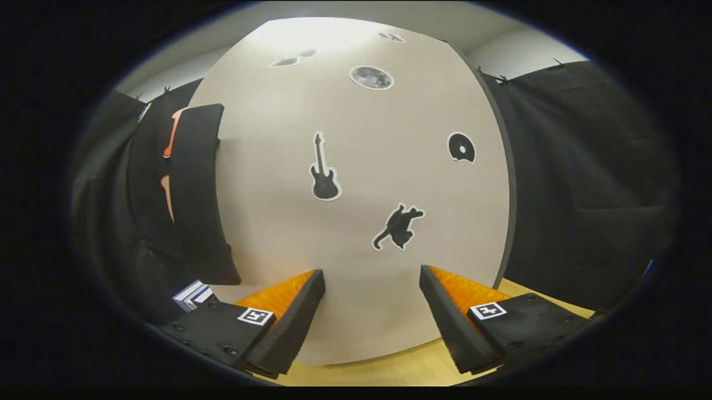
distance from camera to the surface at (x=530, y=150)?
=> About 30.0 in
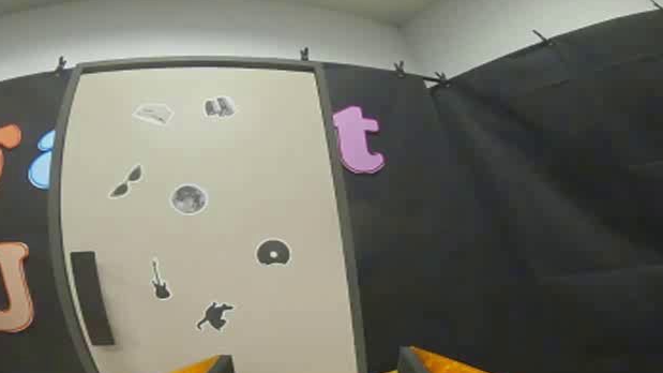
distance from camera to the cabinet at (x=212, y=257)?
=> About 16.4 in
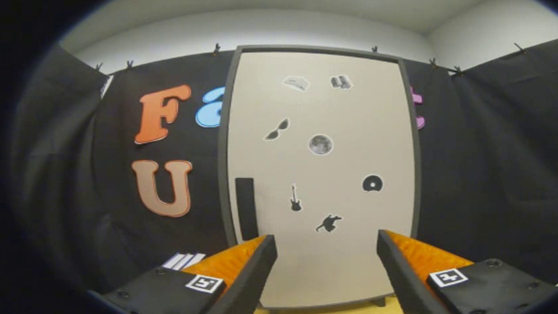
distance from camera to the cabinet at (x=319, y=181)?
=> About 15.4 in
